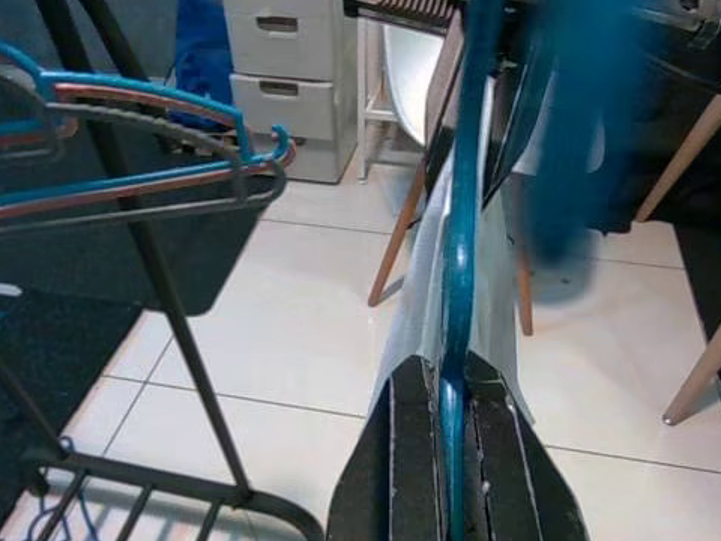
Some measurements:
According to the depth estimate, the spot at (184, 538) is 0.937 metres from the camera.
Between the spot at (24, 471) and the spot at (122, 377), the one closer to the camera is the spot at (24, 471).
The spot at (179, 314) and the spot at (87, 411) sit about 0.644 metres from each other.
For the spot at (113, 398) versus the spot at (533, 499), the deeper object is the spot at (113, 398).
